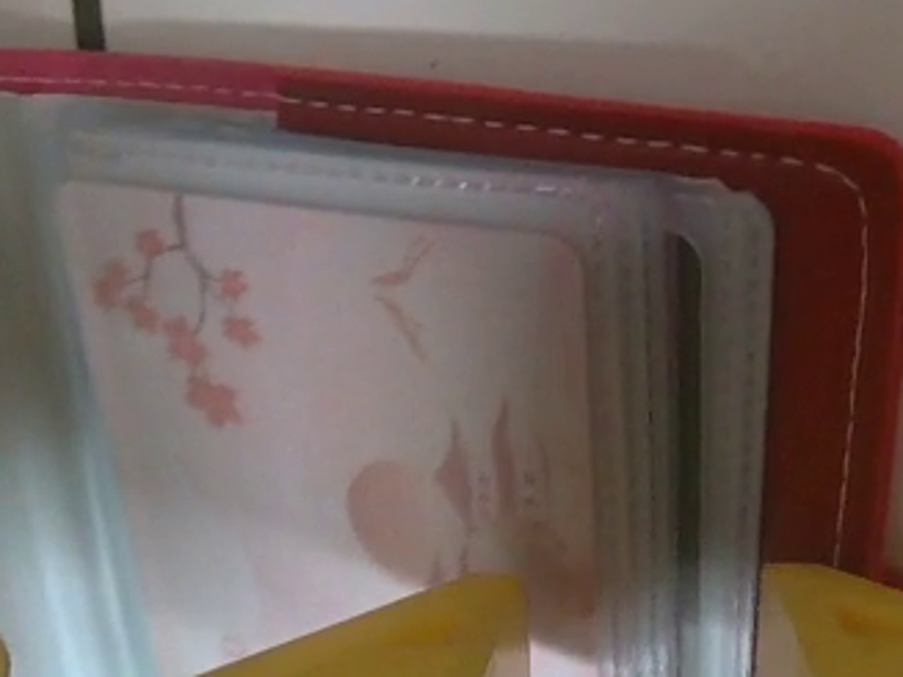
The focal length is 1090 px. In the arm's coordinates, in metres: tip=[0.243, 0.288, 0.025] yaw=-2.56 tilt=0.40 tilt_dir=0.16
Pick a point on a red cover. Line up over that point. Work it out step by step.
Red cover: pixel (835, 186)
Spot straight below the gripper: (660, 594)
Gap right in the image ≈ 0.013 m
Gap up in the image ≈ 0.037 m
Image right, in the arm's axes = (cos(yaw), sin(yaw)) = (cos(-2.56), sin(-2.56)) = (-0.836, -0.549)
Image up, in the arm's axes = (-sin(yaw), cos(yaw)) = (0.549, -0.836)
Move = gap right × image right + gap up × image up = 0.013 × (-0.836, -0.549) + 0.037 × (0.549, -0.836) = (0.009, -0.038) m
New position = tip + move = (0.243, 0.288) + (0.009, -0.038) = (0.252, 0.250) m
Distance to move = √(0.009² + (-0.038)²) = 0.039 m
Lined up to begin with (within 0.02 m)? 0.039 ≥ 0.02, so no
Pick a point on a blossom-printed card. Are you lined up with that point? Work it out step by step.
Blossom-printed card: pixel (346, 393)
Spot straight below the gripper: (660, 594)
Gap right in the image ≈ -0.029 m
Gap up in the image ≈ 0.016 m
Image right, in the arm's axes = (cos(yaw), sin(yaw)) = (cos(-2.56), sin(-2.56)) = (-0.836, -0.549)
Image up, in the arm's axes = (-sin(yaw), cos(yaw)) = (0.549, -0.836)
Move = gap right × image right + gap up × image up = -0.029 × (-0.836, -0.549) + 0.016 × (0.549, -0.836) = (0.033, 0.003) m
New position = tip + move = (0.243, 0.288) + (0.033, 0.003) = (0.276, 0.291) m
Distance to move = √(0.033² + 0.003²) = 0.033 m
Lined up (within 0.02 m)? 0.033 ≥ 0.02, so no
